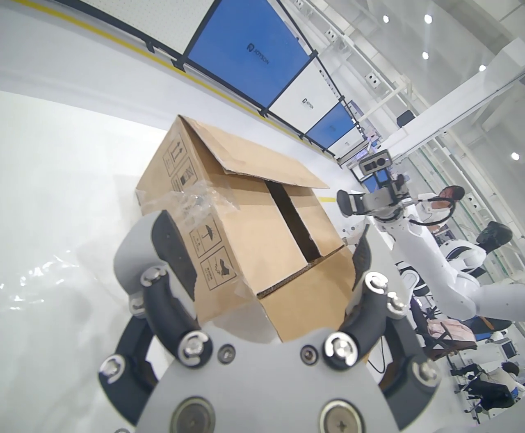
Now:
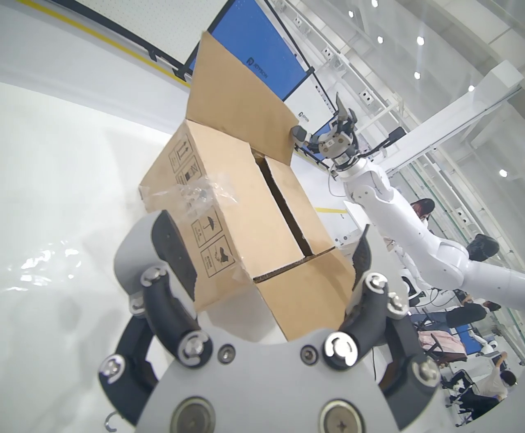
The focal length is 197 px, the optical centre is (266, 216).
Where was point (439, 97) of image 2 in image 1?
[449, 78]
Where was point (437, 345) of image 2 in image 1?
[447, 333]
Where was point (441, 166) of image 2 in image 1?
[451, 150]
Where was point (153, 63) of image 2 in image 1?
[150, 55]
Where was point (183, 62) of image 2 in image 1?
[181, 52]
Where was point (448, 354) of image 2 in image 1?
[457, 343]
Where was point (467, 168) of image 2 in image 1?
[478, 152]
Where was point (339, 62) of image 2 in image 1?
[344, 44]
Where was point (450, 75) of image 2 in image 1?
[460, 55]
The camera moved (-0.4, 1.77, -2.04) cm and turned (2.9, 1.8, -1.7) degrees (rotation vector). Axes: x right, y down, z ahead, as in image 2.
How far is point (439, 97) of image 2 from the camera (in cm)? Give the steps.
Match in image 1: (449, 78)
Lens distortion: too large to triangulate
Depth ≈ 444.4 cm
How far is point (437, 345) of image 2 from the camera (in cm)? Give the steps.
Match in image 1: (447, 333)
Lens distortion: too large to triangulate
Depth ≈ 204.8 cm
